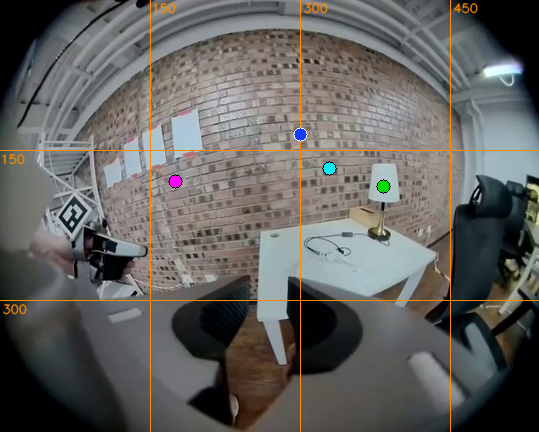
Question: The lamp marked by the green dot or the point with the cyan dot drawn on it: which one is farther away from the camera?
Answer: The point with the cyan dot drawn on it

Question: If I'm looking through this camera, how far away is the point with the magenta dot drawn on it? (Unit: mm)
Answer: 747mm

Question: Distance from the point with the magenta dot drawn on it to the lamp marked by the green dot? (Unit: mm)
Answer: 1220mm

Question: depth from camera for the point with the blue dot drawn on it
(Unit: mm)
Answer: 704mm

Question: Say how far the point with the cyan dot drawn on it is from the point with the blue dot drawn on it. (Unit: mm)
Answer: 296mm

